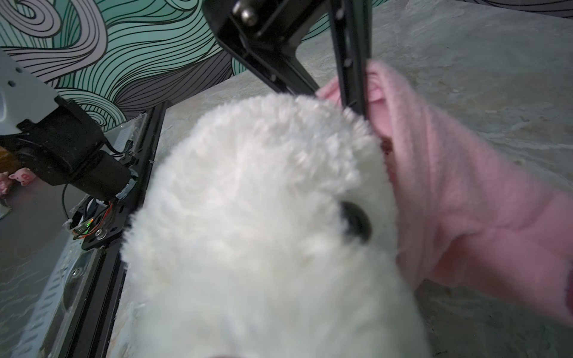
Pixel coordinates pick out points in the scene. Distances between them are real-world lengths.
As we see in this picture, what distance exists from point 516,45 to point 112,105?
0.856 meters

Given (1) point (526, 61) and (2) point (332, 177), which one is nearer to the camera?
(2) point (332, 177)

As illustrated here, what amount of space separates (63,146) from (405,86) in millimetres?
384

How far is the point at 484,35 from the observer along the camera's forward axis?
334 mm

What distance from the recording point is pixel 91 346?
213 mm

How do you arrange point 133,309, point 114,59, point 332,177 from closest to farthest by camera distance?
point 332,177
point 133,309
point 114,59

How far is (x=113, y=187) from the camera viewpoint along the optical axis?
326 mm

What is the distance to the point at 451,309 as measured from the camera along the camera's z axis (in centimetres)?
15.0

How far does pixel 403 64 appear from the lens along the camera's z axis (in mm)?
350

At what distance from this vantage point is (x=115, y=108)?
0.549m

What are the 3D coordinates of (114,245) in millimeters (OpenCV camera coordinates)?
(-261, 95, 290)

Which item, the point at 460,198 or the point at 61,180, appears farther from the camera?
the point at 61,180

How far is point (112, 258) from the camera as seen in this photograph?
10.90 inches

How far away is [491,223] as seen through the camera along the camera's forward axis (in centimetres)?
8.4

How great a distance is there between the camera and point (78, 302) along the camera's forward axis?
248mm

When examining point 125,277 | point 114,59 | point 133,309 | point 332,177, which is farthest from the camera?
point 114,59

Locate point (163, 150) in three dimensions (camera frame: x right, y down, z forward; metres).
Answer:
(-0.272, -0.049, 0.417)

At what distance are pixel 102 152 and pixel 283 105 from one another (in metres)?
0.390

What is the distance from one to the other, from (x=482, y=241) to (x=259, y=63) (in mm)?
124

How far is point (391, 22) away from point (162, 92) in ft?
1.994

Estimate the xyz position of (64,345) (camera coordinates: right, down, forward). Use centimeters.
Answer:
(-25.1, 17.3, 22.0)

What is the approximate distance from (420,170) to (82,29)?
0.698 metres

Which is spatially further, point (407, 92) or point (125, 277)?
point (125, 277)
